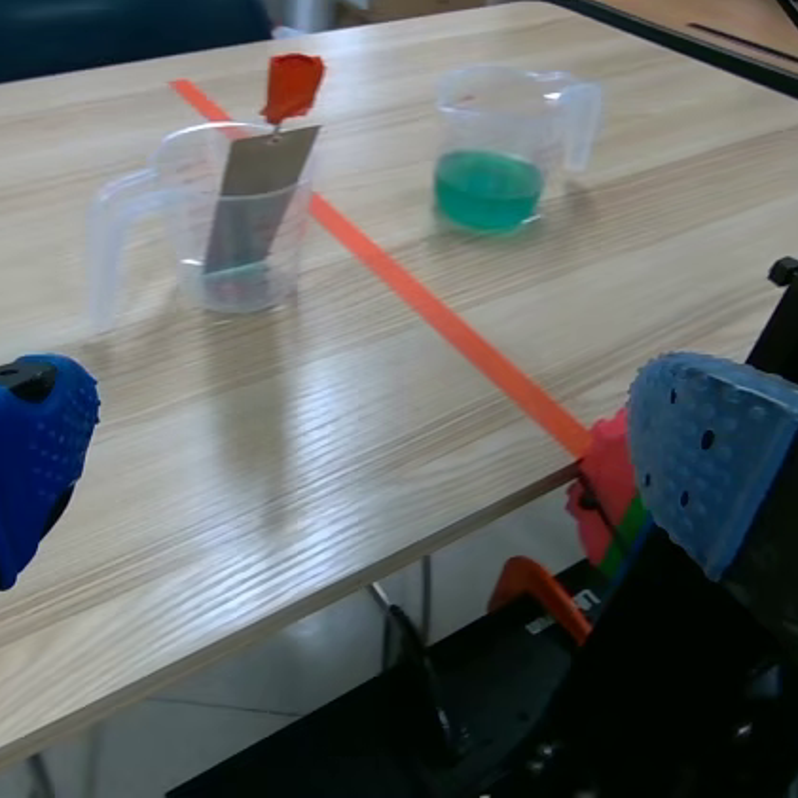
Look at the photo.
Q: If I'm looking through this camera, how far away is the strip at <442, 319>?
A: 17.6 inches
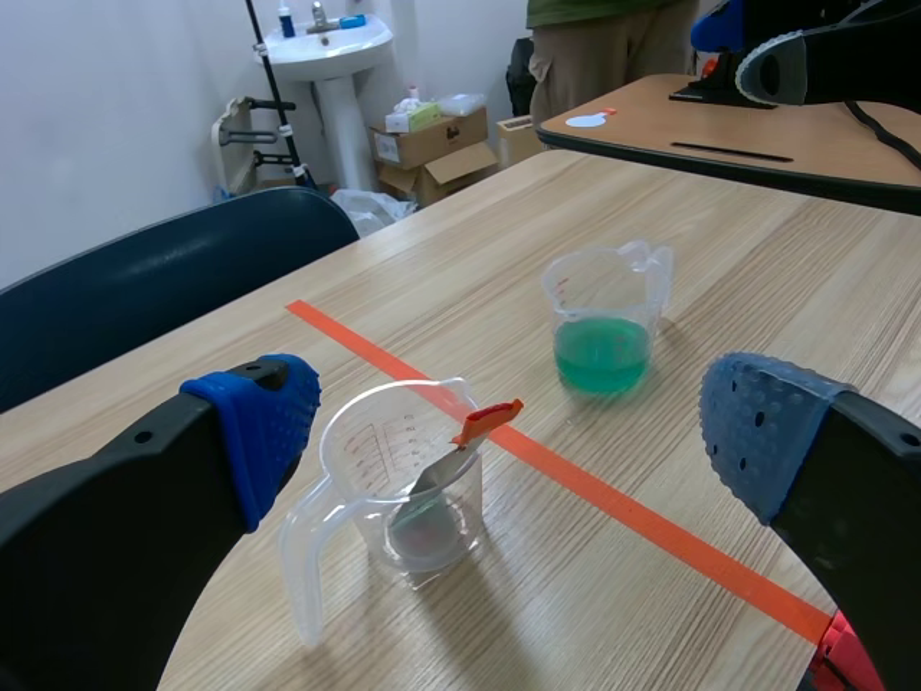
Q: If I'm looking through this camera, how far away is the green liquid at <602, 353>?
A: 16.6 inches
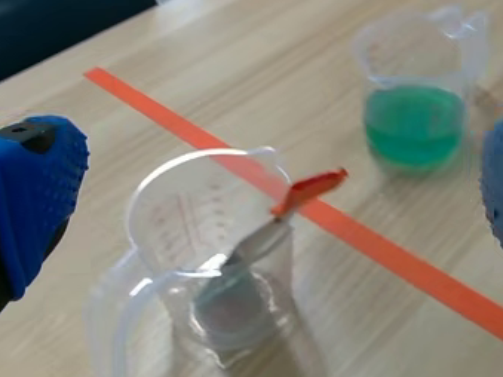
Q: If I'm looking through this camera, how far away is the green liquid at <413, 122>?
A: 16.6 inches
